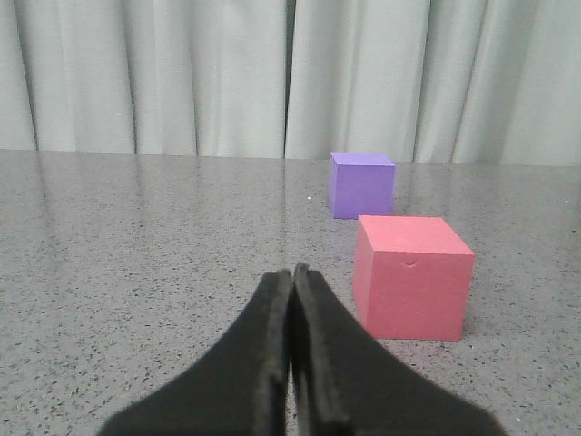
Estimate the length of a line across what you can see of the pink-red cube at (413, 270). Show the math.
Physical span ≈ 8.0 cm
Edge pixels: (411, 338), (415, 217)
Apparent span = √((415 - 411)² + (338 - 217)²) = 121 px
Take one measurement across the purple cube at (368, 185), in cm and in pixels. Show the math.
Physical span ≈ 6.7 cm
Edge pixels: (329, 185), (392, 185)
Apparent span = 392 - 329 = 63 px
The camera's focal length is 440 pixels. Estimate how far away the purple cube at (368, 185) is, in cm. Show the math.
Depth = focal length · physical span / apparent span = 440 · 6.7 / 63 = 46.8 cm
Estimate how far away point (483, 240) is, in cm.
43.3
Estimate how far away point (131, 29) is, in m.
0.676
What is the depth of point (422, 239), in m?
0.276
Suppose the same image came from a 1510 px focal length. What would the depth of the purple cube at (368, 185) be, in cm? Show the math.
Depth = focal length · physical span / apparent span = 1510 · 6.7 / 63 = 160.6 cm
